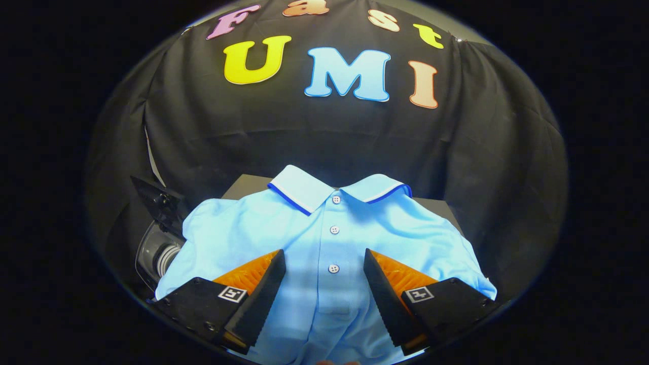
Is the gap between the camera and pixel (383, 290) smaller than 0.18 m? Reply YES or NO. YES.
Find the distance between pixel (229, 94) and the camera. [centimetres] 51.4 cm.
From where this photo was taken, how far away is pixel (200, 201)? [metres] 0.732 m.
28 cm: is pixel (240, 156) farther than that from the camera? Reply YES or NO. YES.
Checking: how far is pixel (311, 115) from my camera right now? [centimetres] 62.5 cm.
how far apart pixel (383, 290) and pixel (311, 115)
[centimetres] 69.5 cm.
